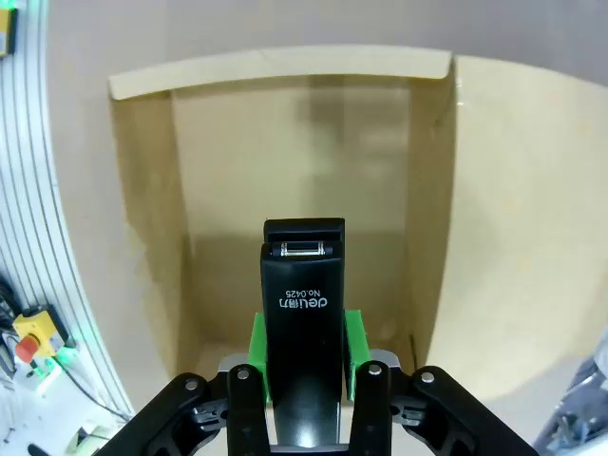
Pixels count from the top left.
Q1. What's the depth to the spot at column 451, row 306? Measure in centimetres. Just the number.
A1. 19.3

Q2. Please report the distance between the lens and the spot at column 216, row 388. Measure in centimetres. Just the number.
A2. 10.1

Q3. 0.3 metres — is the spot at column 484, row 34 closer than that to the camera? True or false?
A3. True.

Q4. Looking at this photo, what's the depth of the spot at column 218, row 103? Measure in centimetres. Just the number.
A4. 23.4

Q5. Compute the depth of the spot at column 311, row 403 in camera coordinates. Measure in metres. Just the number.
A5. 0.114

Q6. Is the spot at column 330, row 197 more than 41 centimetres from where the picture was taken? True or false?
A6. False.

